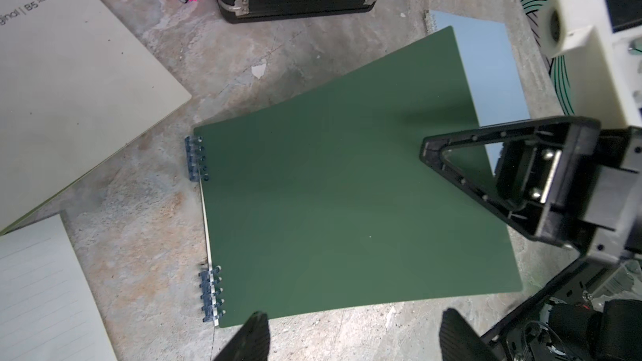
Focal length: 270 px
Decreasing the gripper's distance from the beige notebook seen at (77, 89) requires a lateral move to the left.
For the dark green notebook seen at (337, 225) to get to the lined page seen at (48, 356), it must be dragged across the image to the left.
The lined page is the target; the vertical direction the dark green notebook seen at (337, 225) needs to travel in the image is down.
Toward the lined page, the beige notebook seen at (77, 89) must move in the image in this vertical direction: down.
